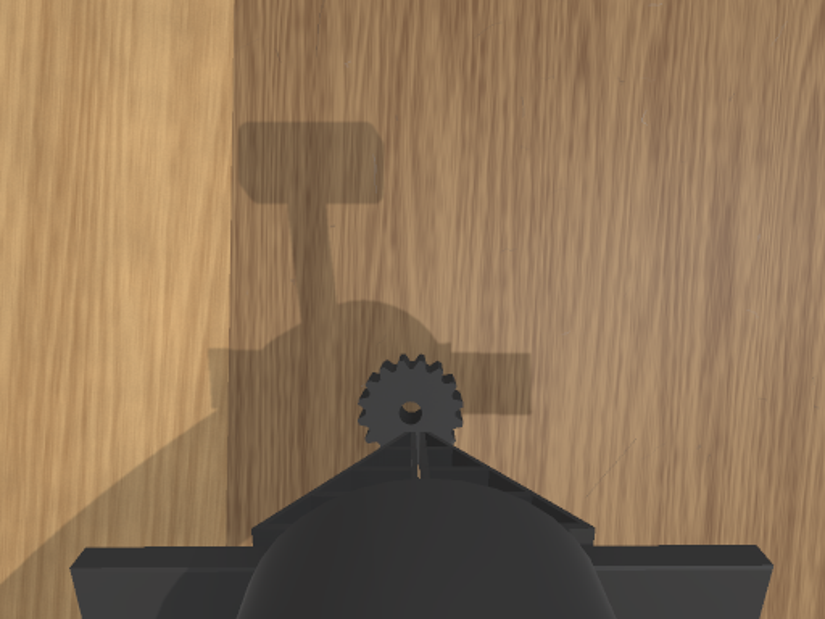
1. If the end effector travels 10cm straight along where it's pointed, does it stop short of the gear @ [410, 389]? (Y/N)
N.
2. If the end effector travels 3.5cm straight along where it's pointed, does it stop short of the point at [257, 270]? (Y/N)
Y.
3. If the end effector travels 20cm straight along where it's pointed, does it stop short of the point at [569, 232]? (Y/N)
N.
